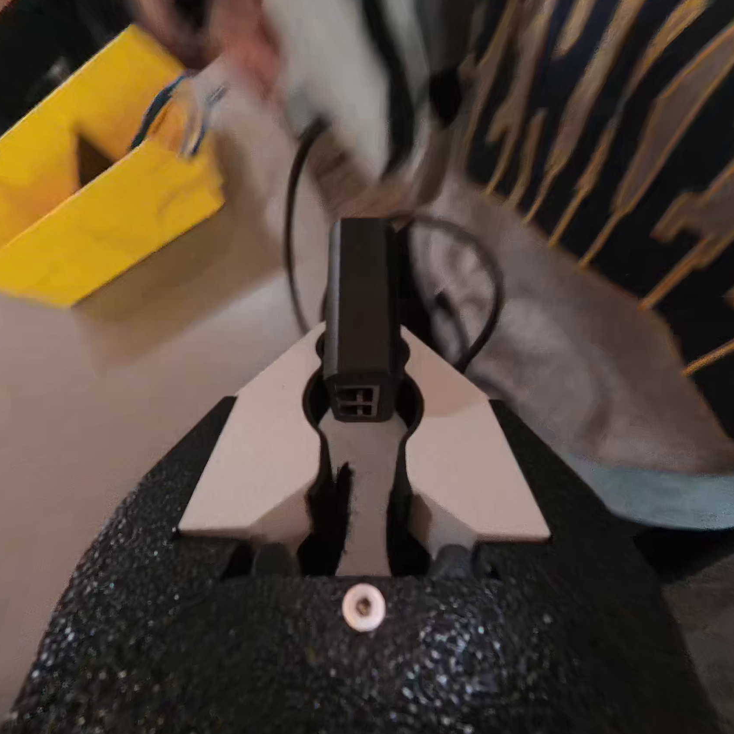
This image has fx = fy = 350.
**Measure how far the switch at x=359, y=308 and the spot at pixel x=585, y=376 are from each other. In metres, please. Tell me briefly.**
~0.204 m

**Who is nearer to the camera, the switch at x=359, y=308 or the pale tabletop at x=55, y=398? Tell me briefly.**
Going with the switch.

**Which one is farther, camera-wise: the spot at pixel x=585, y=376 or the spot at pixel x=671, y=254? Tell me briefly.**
The spot at pixel x=585, y=376 sits farther back.

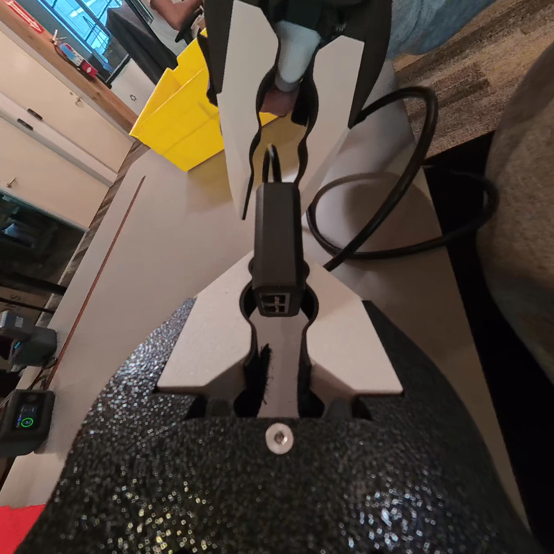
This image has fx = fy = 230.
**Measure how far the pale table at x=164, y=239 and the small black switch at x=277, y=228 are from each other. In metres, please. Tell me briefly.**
~0.352 m

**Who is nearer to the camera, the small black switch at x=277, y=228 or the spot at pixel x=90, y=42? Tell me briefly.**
Going with the small black switch at x=277, y=228.

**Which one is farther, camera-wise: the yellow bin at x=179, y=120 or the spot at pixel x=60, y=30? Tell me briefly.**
The spot at pixel x=60, y=30 sits farther back.

